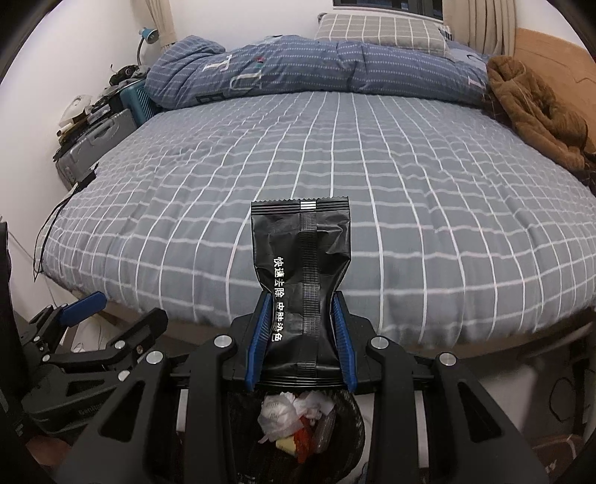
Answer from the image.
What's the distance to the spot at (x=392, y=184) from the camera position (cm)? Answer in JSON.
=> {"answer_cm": 28.7}
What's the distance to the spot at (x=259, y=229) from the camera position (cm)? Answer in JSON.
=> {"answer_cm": 13.6}
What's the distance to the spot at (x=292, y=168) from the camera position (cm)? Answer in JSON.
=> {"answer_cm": 33.4}
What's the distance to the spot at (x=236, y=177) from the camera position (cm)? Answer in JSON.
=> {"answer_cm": 33.7}
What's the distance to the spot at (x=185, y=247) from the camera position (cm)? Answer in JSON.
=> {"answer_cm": 24.3}
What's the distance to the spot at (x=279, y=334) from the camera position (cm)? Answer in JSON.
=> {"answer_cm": 11.0}
